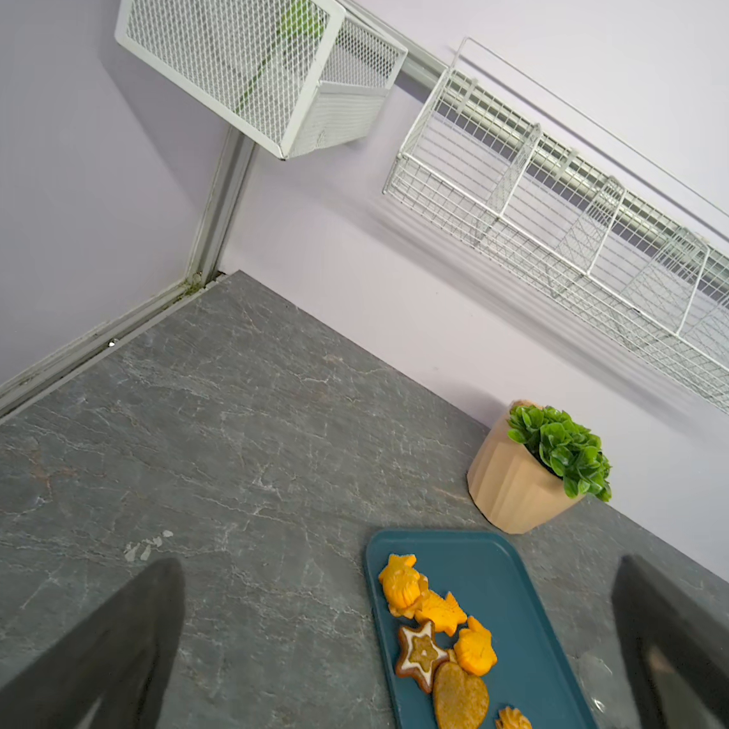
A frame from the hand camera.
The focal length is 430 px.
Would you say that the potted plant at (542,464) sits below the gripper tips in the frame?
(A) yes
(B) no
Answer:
B
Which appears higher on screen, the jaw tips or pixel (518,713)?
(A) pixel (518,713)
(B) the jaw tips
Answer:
B
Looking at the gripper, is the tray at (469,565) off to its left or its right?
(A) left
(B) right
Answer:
B
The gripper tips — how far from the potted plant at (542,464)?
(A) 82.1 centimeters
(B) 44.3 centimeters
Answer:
B
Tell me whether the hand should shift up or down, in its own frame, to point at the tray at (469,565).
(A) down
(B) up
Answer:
A
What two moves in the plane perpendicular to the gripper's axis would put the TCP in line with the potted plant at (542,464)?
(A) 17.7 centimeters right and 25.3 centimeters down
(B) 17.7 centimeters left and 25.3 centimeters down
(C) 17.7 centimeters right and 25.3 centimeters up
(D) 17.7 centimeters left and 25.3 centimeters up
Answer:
A
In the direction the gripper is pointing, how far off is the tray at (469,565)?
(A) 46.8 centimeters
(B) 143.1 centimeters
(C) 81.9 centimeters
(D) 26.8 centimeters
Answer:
D
